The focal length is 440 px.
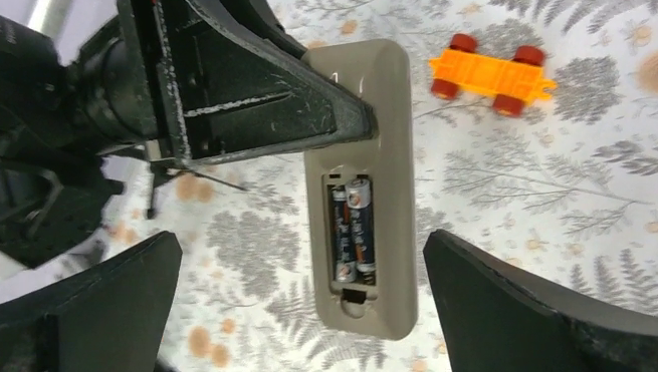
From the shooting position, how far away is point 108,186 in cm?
27.1

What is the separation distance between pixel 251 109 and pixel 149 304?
9.7 cm

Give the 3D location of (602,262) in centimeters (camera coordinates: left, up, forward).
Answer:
(-22.4, -6.3, 36.8)

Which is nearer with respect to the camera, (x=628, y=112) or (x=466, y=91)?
(x=628, y=112)

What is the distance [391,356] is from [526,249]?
167 mm

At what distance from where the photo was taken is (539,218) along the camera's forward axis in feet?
1.302

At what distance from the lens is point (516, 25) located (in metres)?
0.437

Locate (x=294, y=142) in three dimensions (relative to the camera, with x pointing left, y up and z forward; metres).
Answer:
(0.014, 0.018, 0.179)

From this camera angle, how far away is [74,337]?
8.0 centimetres

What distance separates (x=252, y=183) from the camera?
56.9 cm

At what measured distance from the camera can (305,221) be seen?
51.8 cm

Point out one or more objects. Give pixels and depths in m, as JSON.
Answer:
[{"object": "remote control", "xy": [376, 100], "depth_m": 0.176}]

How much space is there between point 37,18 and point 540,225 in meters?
0.500

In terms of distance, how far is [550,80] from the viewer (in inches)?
15.79

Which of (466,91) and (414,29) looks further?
(414,29)

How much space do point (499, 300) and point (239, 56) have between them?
14.2 centimetres

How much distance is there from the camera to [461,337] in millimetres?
119

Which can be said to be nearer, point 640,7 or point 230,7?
point 230,7
